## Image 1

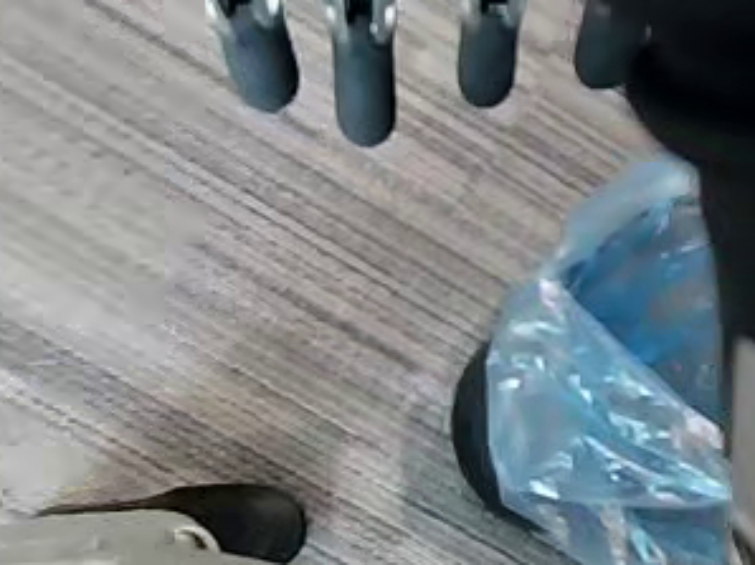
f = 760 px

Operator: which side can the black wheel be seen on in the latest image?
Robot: left
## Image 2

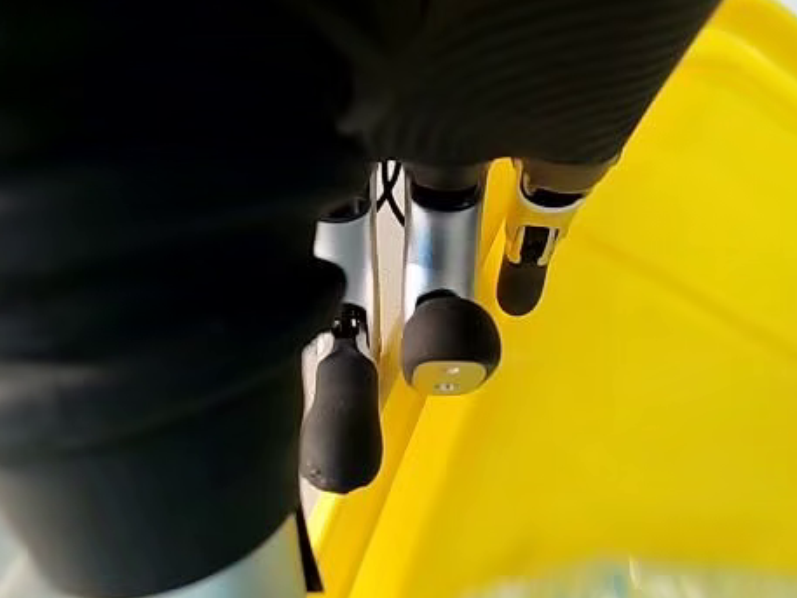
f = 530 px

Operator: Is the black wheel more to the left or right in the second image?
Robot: right
